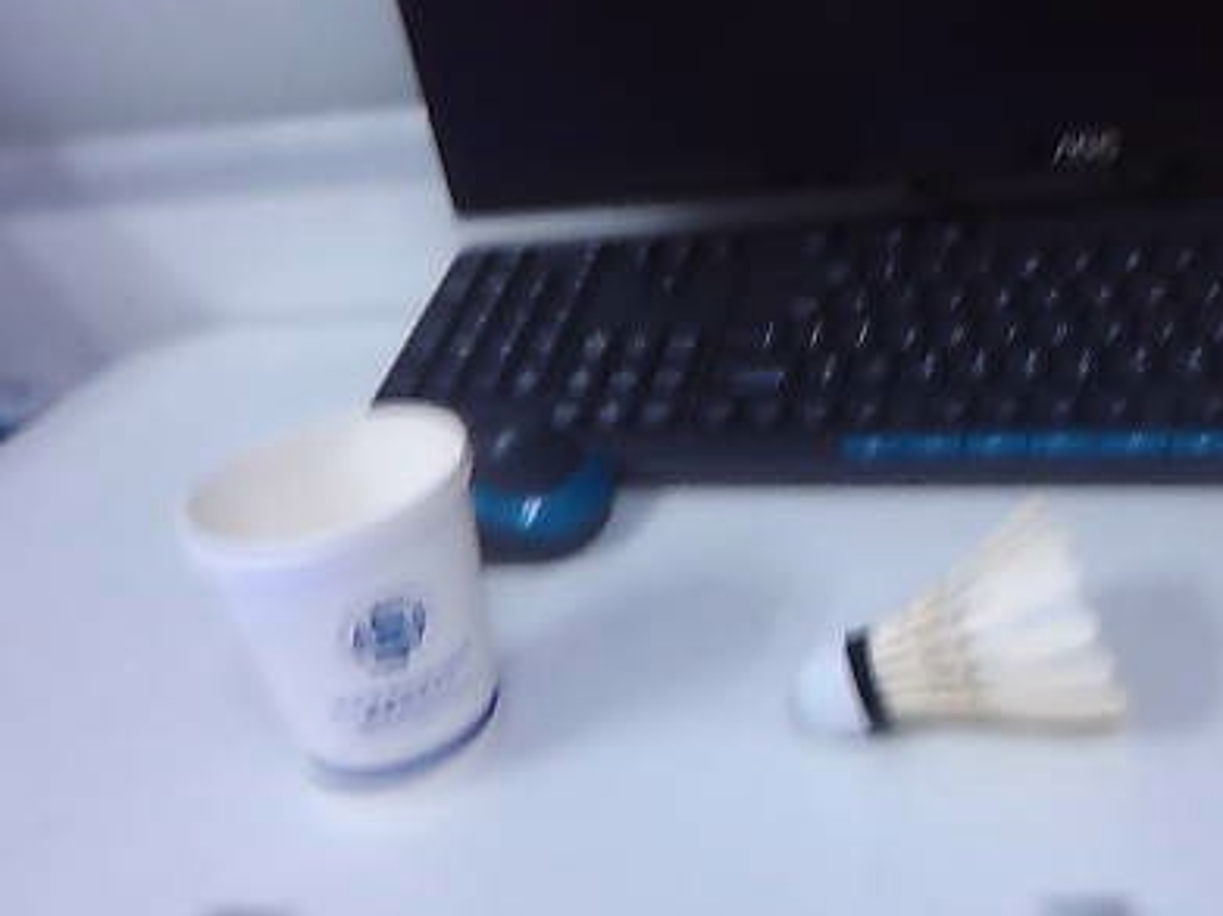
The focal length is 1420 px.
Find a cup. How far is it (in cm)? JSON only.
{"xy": [333, 536], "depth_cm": 34.9}
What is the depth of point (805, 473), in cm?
51.7
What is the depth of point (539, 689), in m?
0.437
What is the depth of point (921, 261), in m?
0.574
